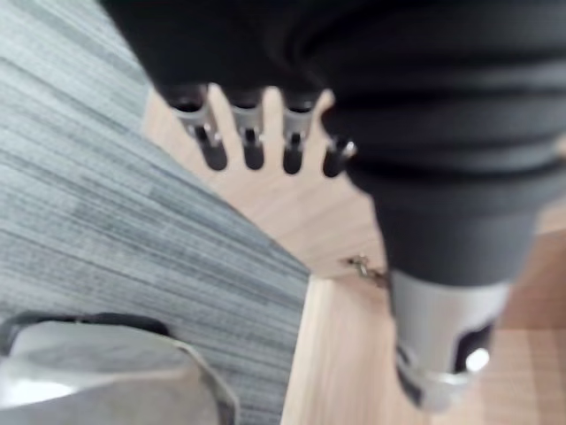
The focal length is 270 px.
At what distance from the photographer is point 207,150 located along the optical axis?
141mm

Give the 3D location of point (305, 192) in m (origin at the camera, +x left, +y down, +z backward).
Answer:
(-0.020, -0.035, -0.358)

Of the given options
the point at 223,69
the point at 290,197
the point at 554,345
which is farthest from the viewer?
the point at 554,345

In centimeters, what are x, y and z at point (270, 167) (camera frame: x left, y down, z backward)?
(2.7, -6.7, -35.0)

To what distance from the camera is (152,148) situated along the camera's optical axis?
1.578ft

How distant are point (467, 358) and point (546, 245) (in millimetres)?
306

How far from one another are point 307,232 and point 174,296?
238 mm

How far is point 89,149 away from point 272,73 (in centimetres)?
48.1

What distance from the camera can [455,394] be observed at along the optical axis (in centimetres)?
7.0

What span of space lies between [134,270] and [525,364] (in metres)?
0.719

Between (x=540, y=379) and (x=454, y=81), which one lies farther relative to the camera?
(x=540, y=379)

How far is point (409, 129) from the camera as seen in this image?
0.046 meters

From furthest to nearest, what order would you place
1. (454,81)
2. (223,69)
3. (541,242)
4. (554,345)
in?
(554,345) > (541,242) > (223,69) > (454,81)

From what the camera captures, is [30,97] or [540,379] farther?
[540,379]

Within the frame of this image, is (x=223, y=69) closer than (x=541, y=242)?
Yes

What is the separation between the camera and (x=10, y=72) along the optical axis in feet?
1.283

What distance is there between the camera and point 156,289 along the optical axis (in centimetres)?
42.0

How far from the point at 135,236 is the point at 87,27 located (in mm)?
396

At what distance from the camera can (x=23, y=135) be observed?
381mm

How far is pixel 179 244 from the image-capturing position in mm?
458

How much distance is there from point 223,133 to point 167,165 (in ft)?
0.668

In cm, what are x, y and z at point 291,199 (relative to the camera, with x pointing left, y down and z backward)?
(-0.1, -2.7, -38.4)

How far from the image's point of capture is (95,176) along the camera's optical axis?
41.8 centimetres
